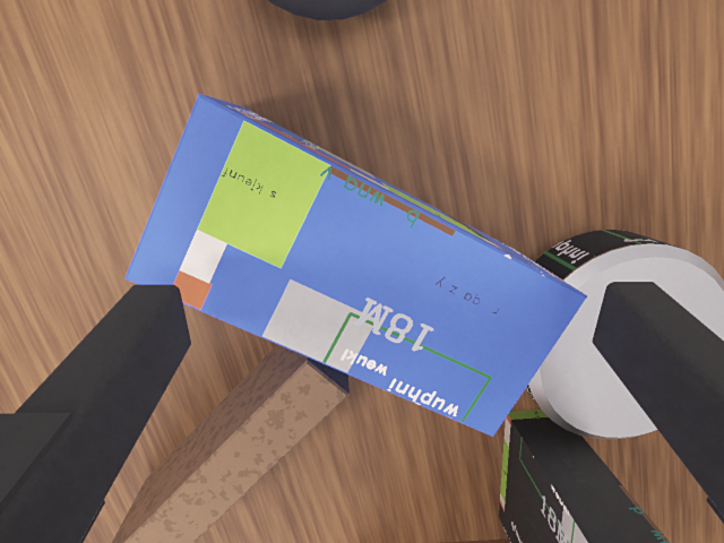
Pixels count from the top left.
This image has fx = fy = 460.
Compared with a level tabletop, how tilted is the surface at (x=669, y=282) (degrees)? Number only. 0
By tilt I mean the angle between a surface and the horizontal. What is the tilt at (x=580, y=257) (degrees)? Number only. 89
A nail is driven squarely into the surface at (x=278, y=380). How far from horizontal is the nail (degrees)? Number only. 1
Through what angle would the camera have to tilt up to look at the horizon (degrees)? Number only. 73
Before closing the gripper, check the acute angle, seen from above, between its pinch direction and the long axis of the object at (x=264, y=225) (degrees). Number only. 28
